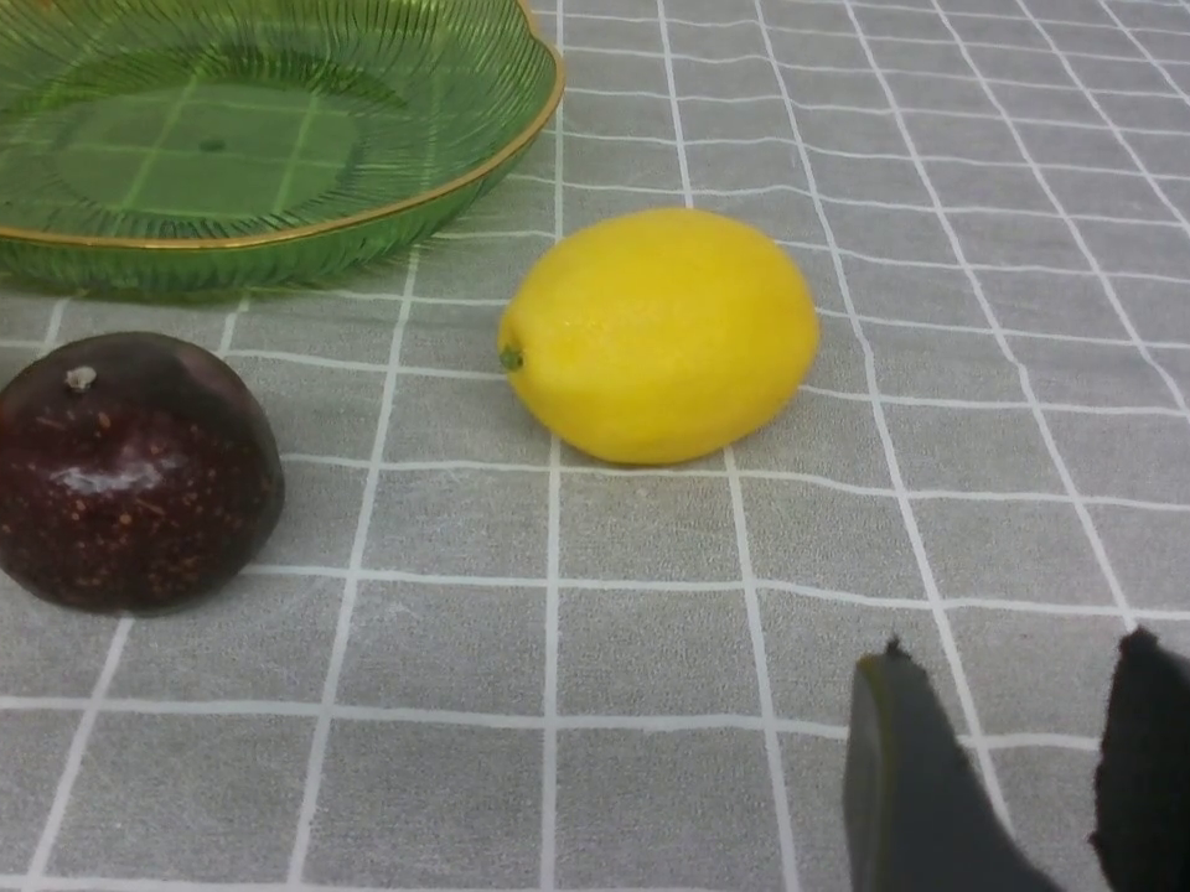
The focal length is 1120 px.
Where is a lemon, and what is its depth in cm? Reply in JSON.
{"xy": [662, 333], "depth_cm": 27.1}
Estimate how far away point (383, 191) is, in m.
0.41
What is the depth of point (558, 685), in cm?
25.8
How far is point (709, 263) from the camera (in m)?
0.28
